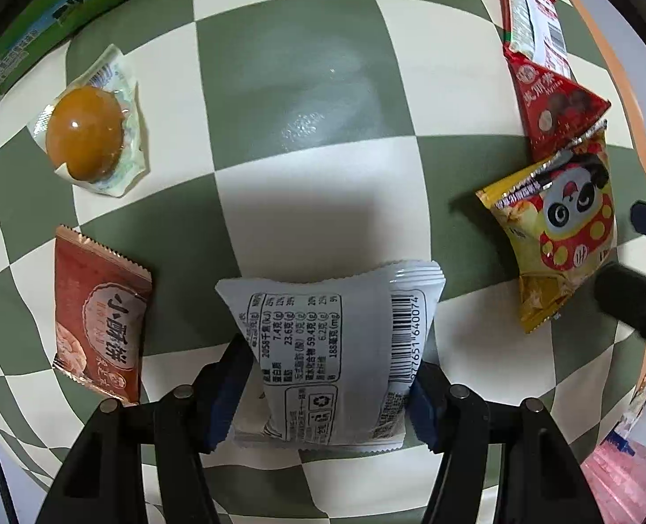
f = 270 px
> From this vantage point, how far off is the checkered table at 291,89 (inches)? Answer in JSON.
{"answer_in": 3.5}
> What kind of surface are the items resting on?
A green and white checkered surface
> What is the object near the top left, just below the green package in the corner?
A round brown egg-like item in clear packaging
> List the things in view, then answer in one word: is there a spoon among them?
No
